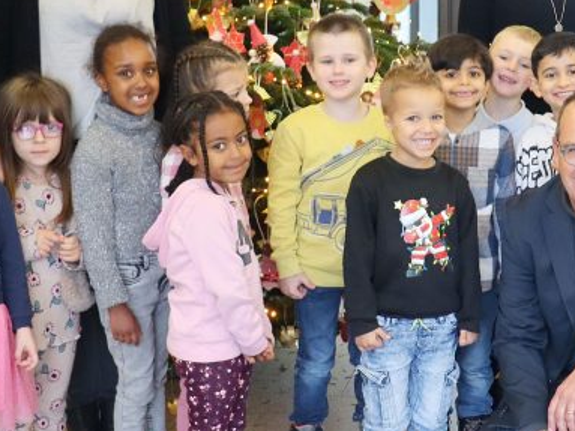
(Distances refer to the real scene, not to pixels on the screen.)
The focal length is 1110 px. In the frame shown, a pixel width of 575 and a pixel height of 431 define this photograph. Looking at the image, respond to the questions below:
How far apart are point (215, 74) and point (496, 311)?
0.99 meters

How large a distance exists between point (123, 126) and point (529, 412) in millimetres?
1219

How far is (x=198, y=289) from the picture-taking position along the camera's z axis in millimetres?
2713

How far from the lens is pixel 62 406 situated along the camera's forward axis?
3001 millimetres

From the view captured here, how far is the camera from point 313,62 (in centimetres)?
298

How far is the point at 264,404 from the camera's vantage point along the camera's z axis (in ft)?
12.7

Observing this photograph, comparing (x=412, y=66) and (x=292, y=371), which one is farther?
(x=292, y=371)

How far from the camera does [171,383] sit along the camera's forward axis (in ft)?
12.2

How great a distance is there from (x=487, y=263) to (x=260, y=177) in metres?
0.80

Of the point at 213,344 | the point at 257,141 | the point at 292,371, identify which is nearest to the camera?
the point at 213,344

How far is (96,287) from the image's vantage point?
2831 millimetres

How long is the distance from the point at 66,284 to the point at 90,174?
0.31 metres

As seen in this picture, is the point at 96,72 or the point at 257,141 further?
the point at 257,141

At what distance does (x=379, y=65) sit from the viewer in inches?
150

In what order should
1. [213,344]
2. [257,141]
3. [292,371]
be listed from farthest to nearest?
[292,371] → [257,141] → [213,344]

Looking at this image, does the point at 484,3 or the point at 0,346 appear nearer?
the point at 0,346

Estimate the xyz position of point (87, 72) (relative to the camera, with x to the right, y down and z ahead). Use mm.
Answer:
(-512, -370, 2929)

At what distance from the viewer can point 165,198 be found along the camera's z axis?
2792mm

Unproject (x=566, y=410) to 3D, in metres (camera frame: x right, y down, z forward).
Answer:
(0.63, 0.44, 2.50)

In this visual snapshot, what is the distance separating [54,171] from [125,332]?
1.46ft

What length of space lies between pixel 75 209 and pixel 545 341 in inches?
47.9

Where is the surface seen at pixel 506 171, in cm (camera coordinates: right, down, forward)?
(61, -12, 306)

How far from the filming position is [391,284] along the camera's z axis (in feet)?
9.22
